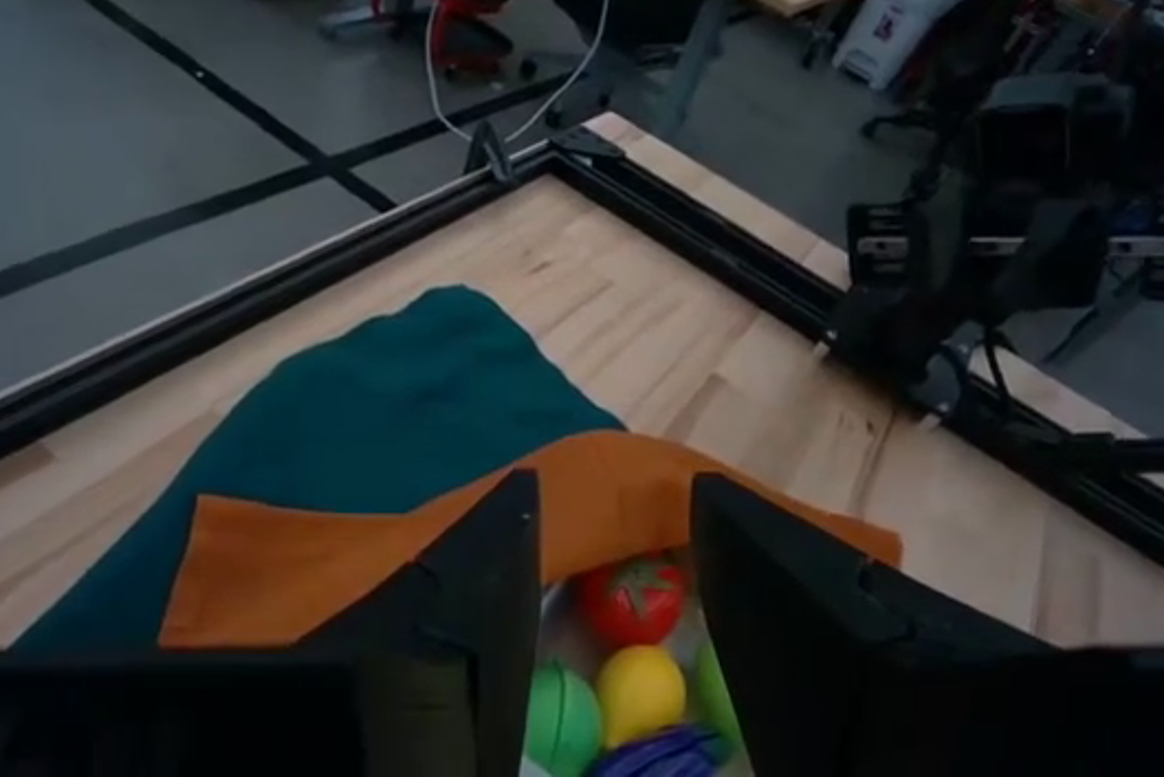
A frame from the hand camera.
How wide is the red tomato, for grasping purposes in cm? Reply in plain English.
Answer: In reality, the red tomato is 5.4 cm wide.
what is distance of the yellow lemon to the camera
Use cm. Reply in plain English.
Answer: From where the picture was taken, the yellow lemon is about 33.4 cm away.
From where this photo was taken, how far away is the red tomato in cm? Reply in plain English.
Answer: Relative to the camera, the red tomato sits at a depth of 35.7 cm.
